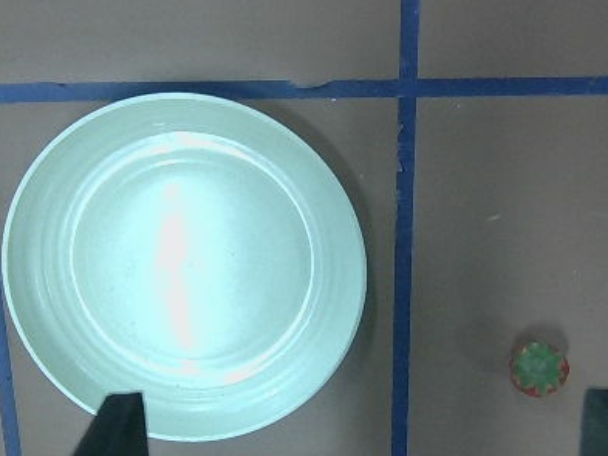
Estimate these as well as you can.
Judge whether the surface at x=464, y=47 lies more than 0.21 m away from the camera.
Yes

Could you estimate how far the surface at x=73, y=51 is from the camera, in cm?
The surface at x=73, y=51 sits about 39.3 cm away.

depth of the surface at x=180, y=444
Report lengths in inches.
Approximately 17.6 in.

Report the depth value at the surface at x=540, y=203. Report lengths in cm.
40.8 cm or so.

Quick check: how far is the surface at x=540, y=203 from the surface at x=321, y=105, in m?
Somewhere around 0.136 m.

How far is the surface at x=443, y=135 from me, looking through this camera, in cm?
Looks like 40.0 cm.

